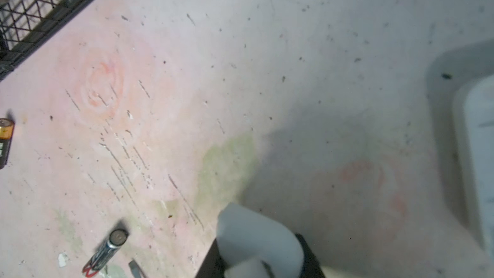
1. Is the gripper going to be short of the battery at pixel (x=3, y=126) even after moving 17 centimetres in the direction it points? (yes/no)
No.
2. Does aligning the hand with the battery at pixel (x=3, y=126) involve moving right? (yes/no)
No.
3. Check the wrist cam and decide if the hand goes up or down to aim at the battery at pixel (x=3, y=126). Reply in plain English.
The gripper should go up.
